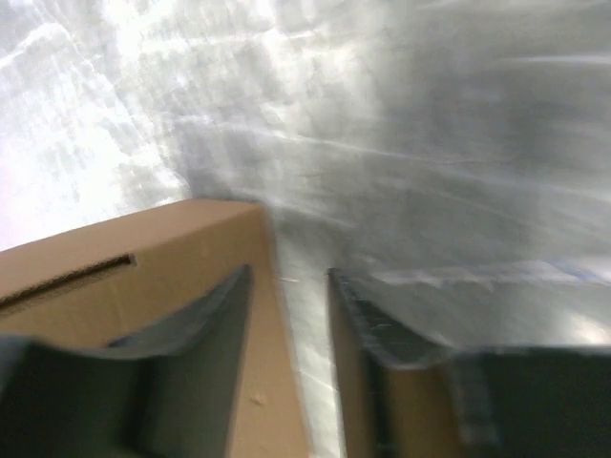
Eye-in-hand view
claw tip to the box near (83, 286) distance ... 7.1 centimeters
